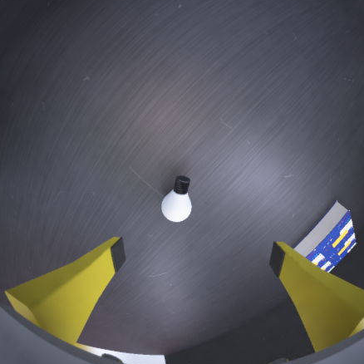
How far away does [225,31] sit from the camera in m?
0.100

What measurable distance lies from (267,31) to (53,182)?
0.234 metres

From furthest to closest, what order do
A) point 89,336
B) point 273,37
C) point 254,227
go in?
point 89,336 → point 254,227 → point 273,37

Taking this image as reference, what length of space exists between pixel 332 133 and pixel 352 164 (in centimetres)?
9.5

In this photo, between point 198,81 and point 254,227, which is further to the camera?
point 254,227

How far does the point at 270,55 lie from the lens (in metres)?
0.112

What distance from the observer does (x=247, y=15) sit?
0.304ft

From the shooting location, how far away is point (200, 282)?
9.24 inches

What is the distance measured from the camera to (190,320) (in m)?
0.313

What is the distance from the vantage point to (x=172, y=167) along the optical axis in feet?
0.486

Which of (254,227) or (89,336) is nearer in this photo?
(254,227)

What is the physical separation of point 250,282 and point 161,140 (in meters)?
0.286

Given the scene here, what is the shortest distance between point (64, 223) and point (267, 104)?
0.230m

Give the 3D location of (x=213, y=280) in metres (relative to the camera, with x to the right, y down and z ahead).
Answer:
(0.046, 0.152, 0.237)

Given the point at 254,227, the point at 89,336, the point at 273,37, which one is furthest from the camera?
the point at 89,336

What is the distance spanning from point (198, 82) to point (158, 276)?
0.746ft

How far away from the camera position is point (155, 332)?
1.084 ft

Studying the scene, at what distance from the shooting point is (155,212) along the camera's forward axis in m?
0.165

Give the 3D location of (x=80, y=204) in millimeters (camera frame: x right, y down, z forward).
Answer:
(-99, 19, 149)

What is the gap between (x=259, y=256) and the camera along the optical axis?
229 millimetres

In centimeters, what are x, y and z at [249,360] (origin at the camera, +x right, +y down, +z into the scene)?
(20.0, 57.1, 31.8)

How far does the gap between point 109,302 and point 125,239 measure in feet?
0.555
